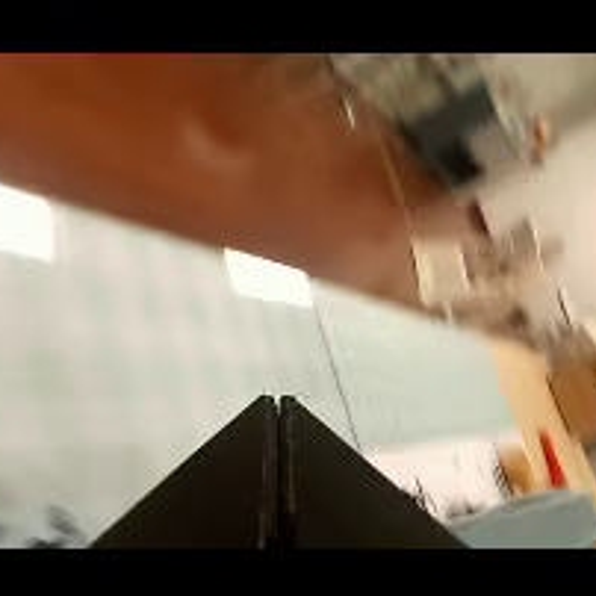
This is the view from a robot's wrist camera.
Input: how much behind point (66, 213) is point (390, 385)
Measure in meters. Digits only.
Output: 0.58
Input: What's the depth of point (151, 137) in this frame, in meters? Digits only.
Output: 2.63
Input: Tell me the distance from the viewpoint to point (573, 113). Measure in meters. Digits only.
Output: 5.43
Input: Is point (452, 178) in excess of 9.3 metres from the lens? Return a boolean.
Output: false
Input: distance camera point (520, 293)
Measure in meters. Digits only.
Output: 5.17
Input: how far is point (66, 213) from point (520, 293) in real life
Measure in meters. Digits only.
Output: 4.87
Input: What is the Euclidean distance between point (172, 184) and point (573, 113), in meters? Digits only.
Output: 3.92
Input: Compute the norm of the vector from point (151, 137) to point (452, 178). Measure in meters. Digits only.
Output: 3.86
